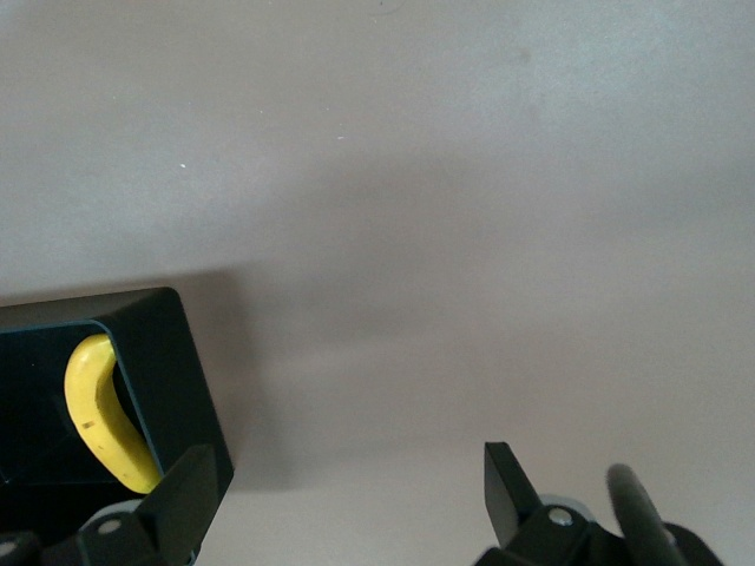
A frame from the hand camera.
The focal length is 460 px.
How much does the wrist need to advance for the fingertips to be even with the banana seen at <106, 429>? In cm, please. About 23.8 cm
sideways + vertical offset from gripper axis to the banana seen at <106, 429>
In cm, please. Left 23.4 cm and down 9.9 cm
